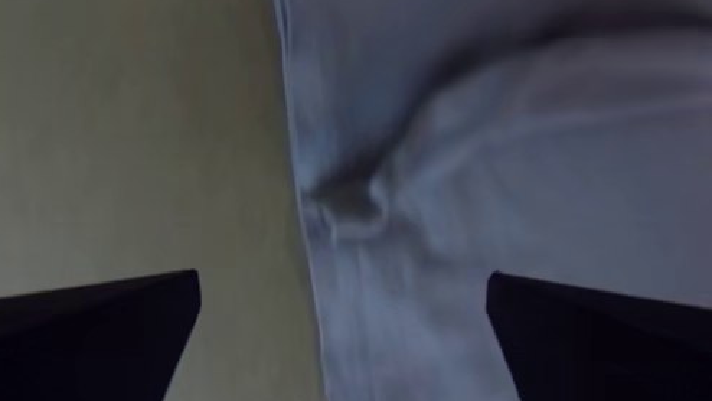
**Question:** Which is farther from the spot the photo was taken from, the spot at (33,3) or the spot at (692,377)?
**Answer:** spot at (33,3)

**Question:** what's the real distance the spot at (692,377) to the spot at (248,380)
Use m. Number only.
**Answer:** 0.178

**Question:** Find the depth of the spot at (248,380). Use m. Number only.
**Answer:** 0.195

